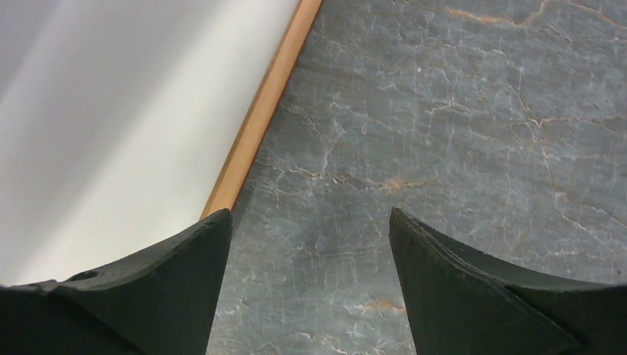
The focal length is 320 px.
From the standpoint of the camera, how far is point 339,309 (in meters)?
0.256

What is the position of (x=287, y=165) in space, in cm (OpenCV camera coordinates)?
(-1.9, -1.1, 26.0)

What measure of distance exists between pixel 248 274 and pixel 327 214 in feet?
0.255

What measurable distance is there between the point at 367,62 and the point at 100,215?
9.65 inches

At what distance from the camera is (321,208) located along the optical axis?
0.261 meters

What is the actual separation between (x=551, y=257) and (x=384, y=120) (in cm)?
19.3

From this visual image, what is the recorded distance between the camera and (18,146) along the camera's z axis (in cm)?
23.4

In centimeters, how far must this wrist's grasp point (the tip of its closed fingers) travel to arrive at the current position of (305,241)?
11.3

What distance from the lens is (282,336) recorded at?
25.0 centimetres

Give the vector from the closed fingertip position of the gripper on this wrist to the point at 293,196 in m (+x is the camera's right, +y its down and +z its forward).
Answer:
(-0.013, -0.003, 0.109)

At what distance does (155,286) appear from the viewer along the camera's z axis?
0.258 ft

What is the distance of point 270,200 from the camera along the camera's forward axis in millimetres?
256

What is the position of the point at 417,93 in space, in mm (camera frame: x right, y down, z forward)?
(92, -74, 278)

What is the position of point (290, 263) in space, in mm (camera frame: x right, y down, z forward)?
(-17, 68, 254)

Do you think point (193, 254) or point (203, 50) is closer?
point (193, 254)

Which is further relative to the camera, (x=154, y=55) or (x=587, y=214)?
(x=587, y=214)

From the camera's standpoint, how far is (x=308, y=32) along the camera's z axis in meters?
0.262

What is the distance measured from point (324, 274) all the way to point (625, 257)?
0.280m

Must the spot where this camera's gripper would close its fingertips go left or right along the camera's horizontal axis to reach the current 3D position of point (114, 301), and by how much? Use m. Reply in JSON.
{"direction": "left", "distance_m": 0.038}

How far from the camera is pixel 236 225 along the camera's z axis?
0.251 m

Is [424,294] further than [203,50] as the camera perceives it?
No

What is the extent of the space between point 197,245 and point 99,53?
0.736 ft

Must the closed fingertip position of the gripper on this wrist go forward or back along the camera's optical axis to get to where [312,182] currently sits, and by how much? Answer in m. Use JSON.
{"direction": "forward", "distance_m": 0.112}

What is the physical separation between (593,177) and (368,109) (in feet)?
0.727

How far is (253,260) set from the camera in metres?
0.251

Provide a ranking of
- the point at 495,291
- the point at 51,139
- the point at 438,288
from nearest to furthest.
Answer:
the point at 495,291 → the point at 438,288 → the point at 51,139

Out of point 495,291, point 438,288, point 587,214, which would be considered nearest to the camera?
point 495,291
